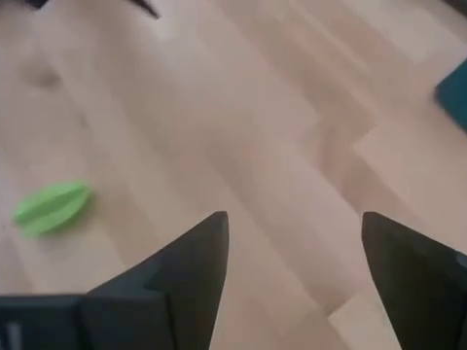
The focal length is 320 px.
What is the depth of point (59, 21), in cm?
47.5
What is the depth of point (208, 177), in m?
0.37
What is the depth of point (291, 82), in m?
0.41
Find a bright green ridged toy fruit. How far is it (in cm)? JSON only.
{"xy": [52, 208], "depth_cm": 33.9}
